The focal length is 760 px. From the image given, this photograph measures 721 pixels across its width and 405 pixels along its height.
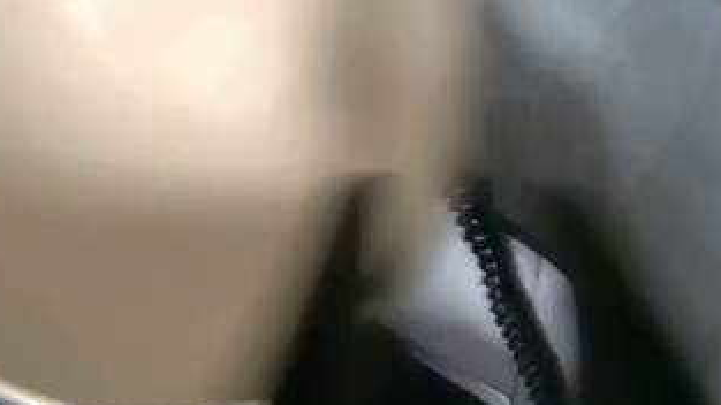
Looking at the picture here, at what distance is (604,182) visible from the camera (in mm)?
658

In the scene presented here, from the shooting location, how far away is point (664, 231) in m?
0.64

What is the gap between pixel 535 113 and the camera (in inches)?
26.31

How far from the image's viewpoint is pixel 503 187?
69.1 centimetres

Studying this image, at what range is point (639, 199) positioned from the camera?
2.125ft

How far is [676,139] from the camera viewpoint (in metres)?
0.63

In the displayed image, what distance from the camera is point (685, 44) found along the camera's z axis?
60.8 cm

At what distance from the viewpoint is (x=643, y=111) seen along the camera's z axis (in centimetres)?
63.4
